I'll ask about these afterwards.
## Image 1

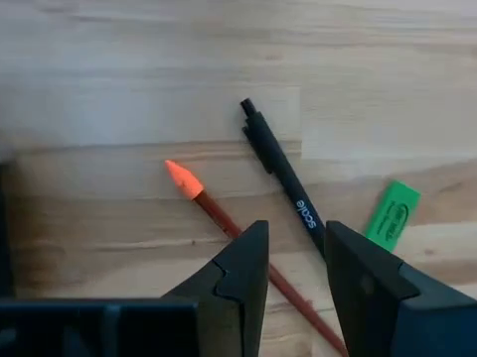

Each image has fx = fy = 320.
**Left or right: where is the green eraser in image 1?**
right

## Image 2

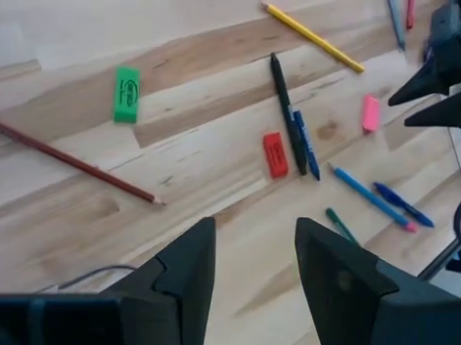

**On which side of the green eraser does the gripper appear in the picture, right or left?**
right

